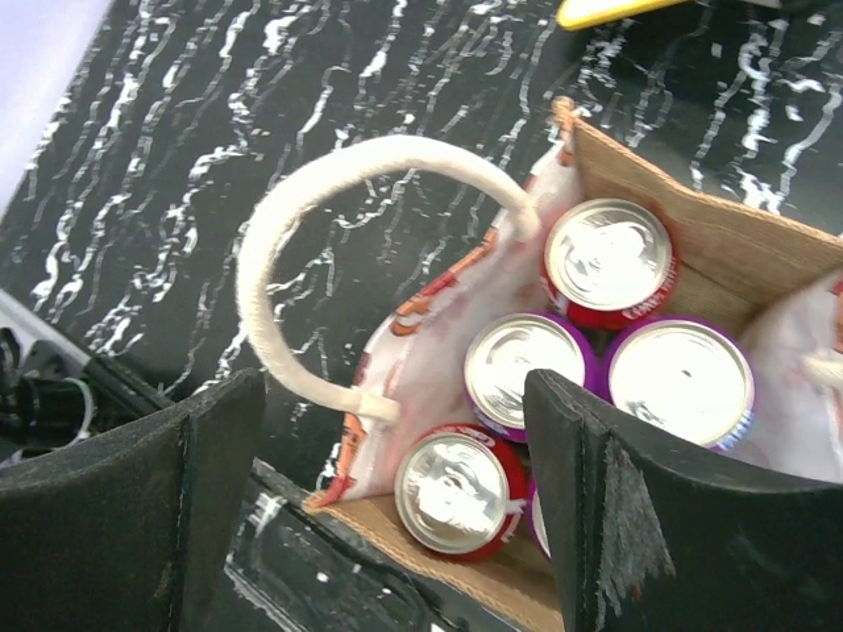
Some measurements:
Input: Is the gripper going to be short of the canvas bag near (747, 257) even after moving 0.042 metres in the direction it points?
Output: yes
Input: Is the gripper going to be short of the purple can near (519, 342) even after moving 0.03 metres in the direction it points?
Output: yes
Input: left/right distance from the fingertips to the purple can near (519, 342)
(Unit: metres)
Output: right 0.055 metres
Input: Should the hand be moved left or right to match up with the canvas bag near (747, 257)?
Output: right
